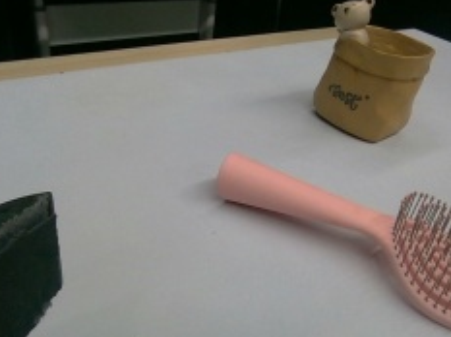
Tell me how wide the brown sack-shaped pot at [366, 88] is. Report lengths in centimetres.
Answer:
about 7.5 cm
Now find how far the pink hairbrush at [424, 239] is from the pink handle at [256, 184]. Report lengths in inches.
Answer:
about 3.9 in
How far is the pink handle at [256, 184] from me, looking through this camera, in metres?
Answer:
about 0.256 m
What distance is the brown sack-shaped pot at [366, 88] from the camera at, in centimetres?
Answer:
about 33.8 cm
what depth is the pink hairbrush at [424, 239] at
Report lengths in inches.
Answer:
about 9.3 in
